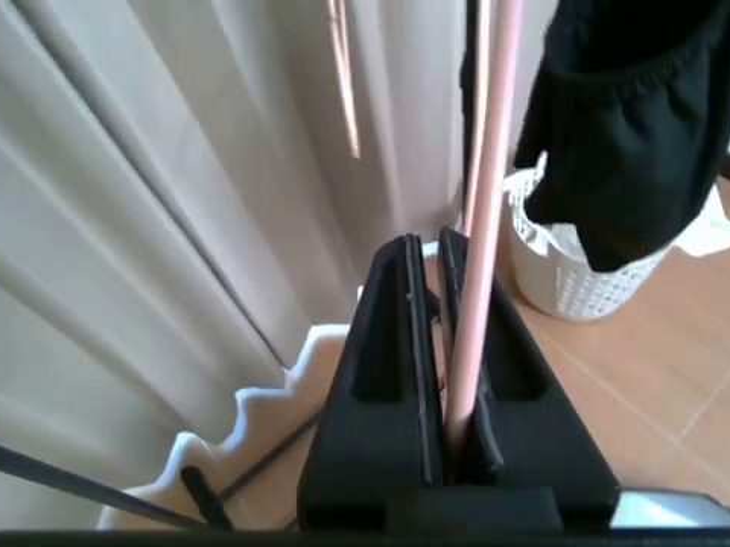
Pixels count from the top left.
point 288,514 camera range ... 1.170 metres.
distance camera to point 674,301 ... 1.296 metres.
z offset point 285,369 from point 324,75 ... 0.443 metres.
